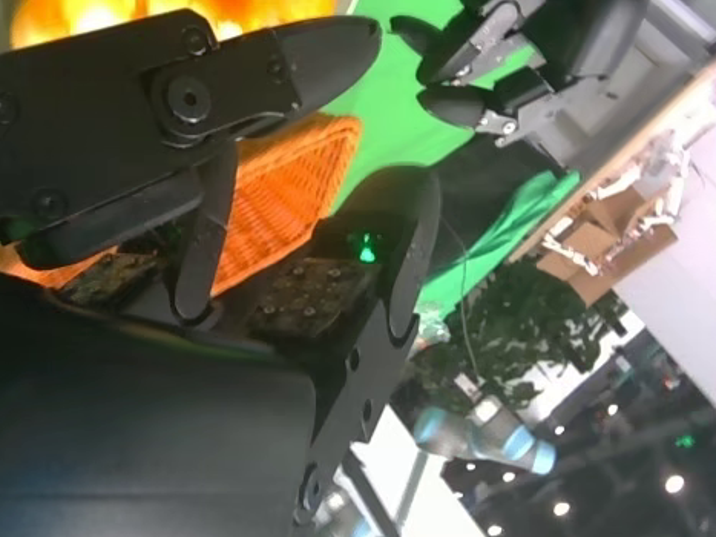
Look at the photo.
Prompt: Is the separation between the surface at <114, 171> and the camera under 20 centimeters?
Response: yes

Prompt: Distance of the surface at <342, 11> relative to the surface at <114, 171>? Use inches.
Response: 11.6 inches

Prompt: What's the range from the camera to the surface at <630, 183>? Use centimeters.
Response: 209.3 centimeters

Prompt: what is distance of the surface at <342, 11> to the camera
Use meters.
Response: 0.334 meters

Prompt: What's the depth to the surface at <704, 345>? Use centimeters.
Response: 238.0 centimeters

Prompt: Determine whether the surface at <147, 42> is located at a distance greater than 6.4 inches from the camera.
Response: no

